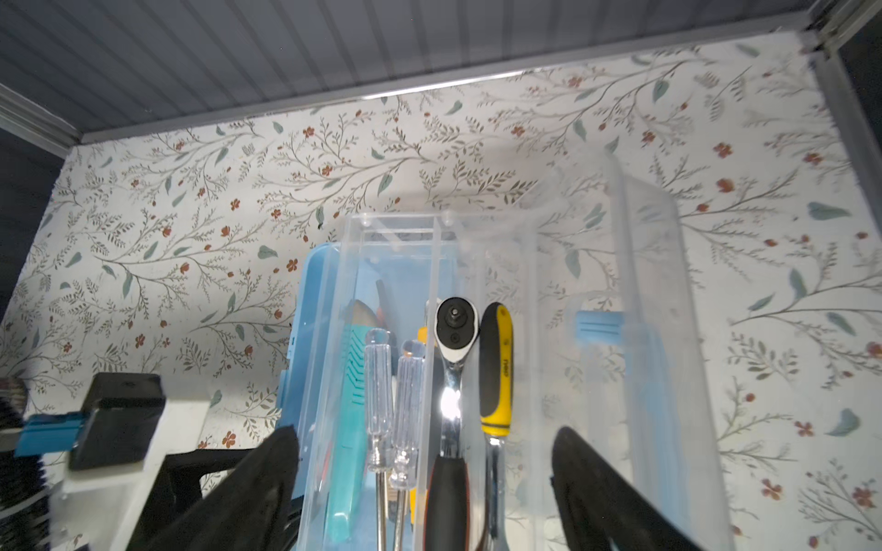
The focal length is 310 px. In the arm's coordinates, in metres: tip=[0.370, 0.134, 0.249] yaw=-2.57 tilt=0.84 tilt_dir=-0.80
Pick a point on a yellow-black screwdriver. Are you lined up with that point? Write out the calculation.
Yellow-black screwdriver: at (497, 331)
Spot straight below the gripper: (471, 407)
Gap right in the picture ≈ 0.027 m
Gap up in the picture ≈ 0.044 m
Picture right, in the arm's axes = (cos(yaw), sin(yaw)) = (cos(-2.57), sin(-2.57)) = (-0.841, -0.541)
Picture up, in the arm's axes = (-sin(yaw), cos(yaw)) = (0.541, -0.841)
Move = gap right · picture right + gap up · picture up = 0.027 · (-0.841, -0.541) + 0.044 · (0.541, -0.841) = (0.001, -0.052) m
Goal = tip + move = (0.370, 0.134) + (0.001, -0.052) = (0.371, 0.082) m
Length of the move = √(0.001² + (-0.052)²) = 0.052 m
Lined up (within 0.02 m)? 0.052 ≥ 0.02, so no
